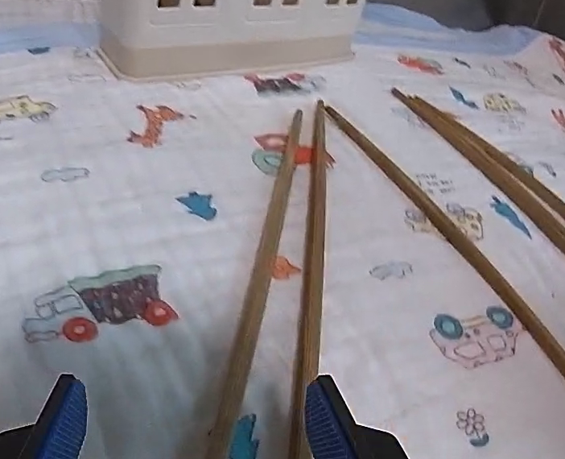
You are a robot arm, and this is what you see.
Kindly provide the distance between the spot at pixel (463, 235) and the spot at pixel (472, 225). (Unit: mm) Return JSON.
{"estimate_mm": 18}

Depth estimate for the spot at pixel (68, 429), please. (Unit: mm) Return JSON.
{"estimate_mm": 95}

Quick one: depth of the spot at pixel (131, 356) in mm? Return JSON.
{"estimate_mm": 154}

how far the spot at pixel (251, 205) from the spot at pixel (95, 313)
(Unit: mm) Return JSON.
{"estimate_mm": 88}

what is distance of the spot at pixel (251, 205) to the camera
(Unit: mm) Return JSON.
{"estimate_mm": 222}

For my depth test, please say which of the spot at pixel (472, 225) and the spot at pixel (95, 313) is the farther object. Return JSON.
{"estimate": "spot at pixel (472, 225)"}

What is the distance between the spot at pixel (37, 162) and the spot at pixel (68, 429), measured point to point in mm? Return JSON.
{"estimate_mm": 154}

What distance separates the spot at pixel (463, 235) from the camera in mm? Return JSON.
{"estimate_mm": 239}

